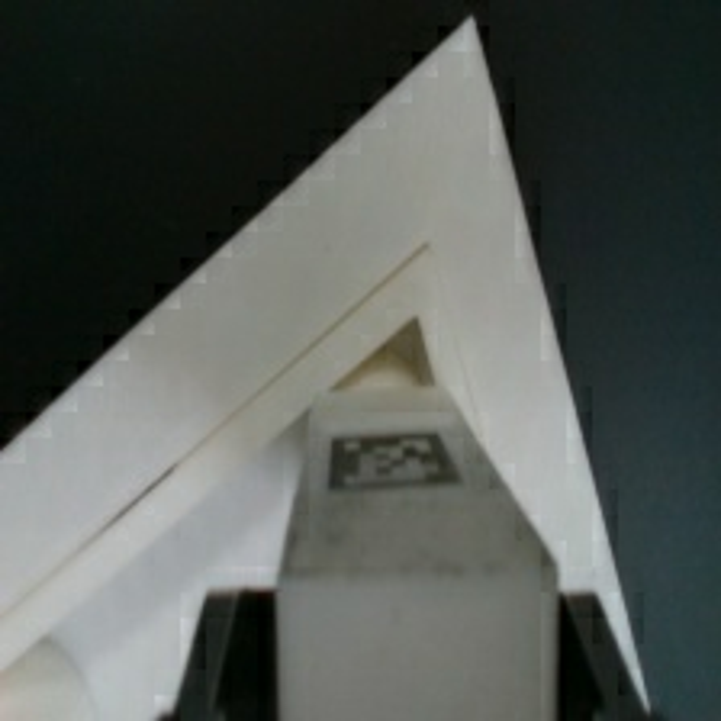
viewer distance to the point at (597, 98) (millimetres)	137
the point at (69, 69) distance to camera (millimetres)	140
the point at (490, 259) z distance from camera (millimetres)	114
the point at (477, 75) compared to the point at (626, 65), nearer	point at (477, 75)
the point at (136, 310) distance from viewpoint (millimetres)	146
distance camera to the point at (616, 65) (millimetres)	136
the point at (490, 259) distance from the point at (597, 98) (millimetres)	48
